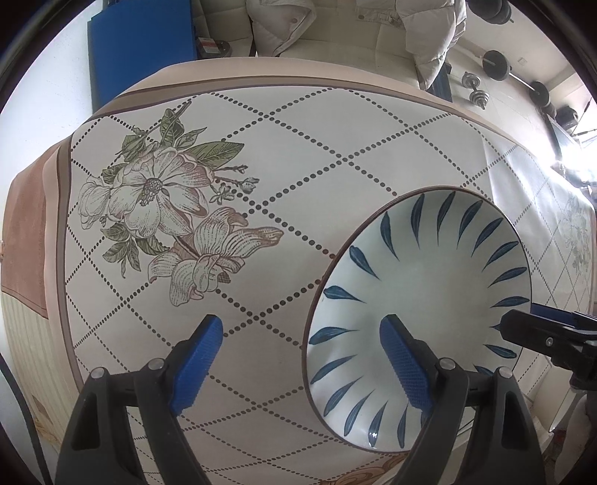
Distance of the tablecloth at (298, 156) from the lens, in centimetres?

About 13.4 centimetres.

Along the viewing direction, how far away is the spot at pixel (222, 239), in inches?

About 5.2 inches.

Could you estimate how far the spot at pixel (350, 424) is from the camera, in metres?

About 0.107 metres.

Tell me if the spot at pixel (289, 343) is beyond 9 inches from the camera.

No.

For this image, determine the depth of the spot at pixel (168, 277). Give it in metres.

About 0.131 metres.

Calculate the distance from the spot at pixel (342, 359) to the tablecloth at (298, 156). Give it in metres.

About 0.126 metres.

